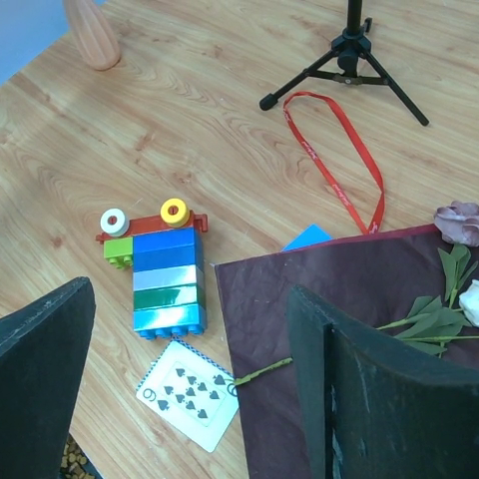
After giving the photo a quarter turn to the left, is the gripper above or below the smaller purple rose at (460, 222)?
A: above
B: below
B

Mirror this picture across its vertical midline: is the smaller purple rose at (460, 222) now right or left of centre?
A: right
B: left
B

